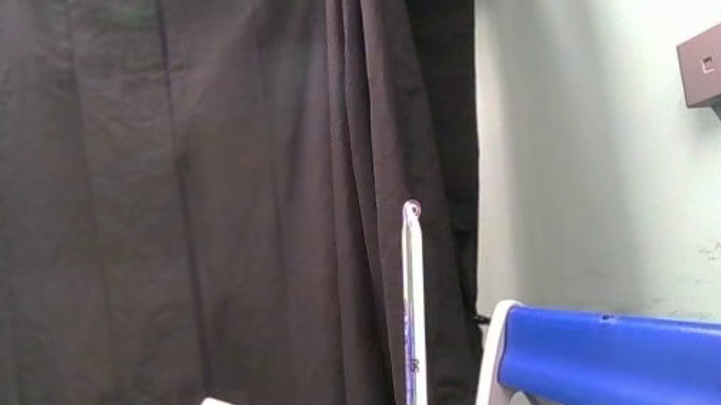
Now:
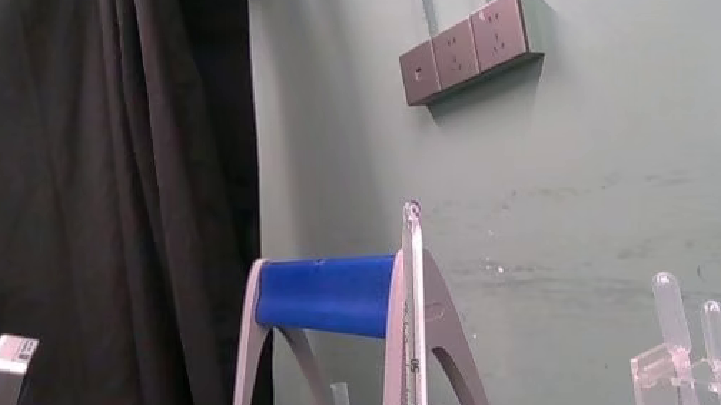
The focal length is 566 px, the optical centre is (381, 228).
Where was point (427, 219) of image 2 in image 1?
[705, 255]
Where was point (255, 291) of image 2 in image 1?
[499, 341]
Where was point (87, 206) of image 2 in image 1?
[305, 220]
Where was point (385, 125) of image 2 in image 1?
[646, 134]
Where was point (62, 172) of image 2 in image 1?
[283, 185]
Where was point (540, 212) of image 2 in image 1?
out of view
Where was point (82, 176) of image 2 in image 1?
[301, 189]
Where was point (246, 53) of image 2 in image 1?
[470, 59]
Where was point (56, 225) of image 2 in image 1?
[275, 237]
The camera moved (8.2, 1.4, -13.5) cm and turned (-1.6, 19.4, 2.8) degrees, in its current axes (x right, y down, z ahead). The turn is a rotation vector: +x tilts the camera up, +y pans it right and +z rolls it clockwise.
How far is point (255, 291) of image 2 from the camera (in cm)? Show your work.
Match in image 1: (499, 341)
Lens distortion: small
Without the rotation = (499, 341) rotated by (1.6, -19.4, -2.8) degrees = (310, 322)
Parallax in x = 310 - 255 = 55 px
Pixels from centre = 310 - 381 = -71 px
Depth = (focal length * move right - pixels from centre * move ahead) / parallax = (566 * 8.2 - (-71) * (-13.5)) / 55 = (4641.2 - 958.5) / 55 = 3682.7 / 55 = 67.0 cm
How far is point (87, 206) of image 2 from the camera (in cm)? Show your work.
Match in image 1: (305, 220)
Lens distortion: small
Without the rotation = (305, 220) rotated by (1.6, -19.4, -2.8) degrees = (91, 211)
Parallax in y = 211 - 206 = 5 px, too small to triangulate
Depth ~ 119.9 cm
